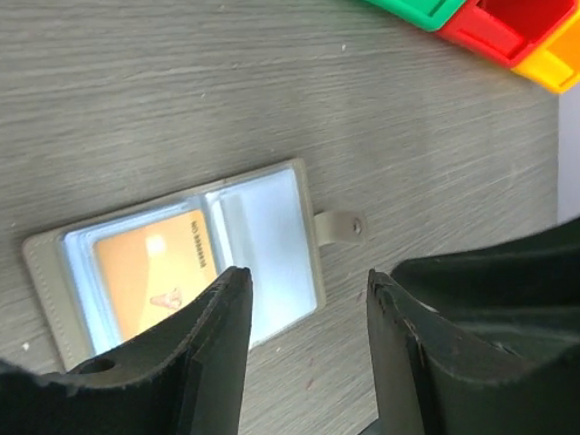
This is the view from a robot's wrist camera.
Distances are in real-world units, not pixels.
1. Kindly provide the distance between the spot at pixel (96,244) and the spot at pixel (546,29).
37.8 cm.
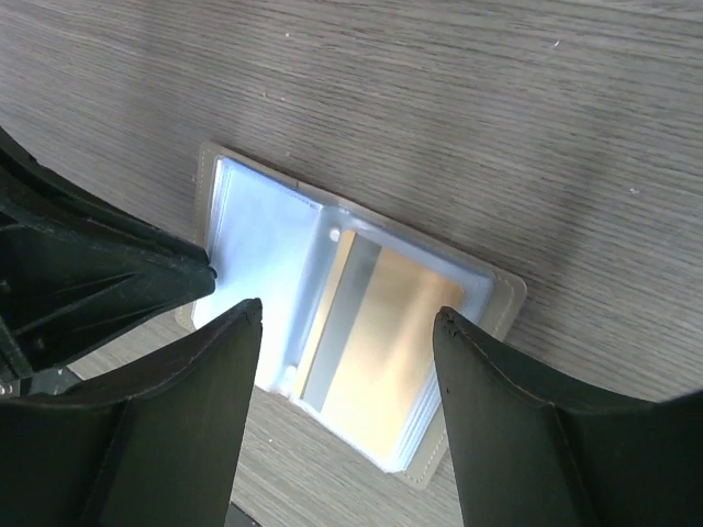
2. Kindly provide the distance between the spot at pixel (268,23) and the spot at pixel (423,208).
10.5 cm.
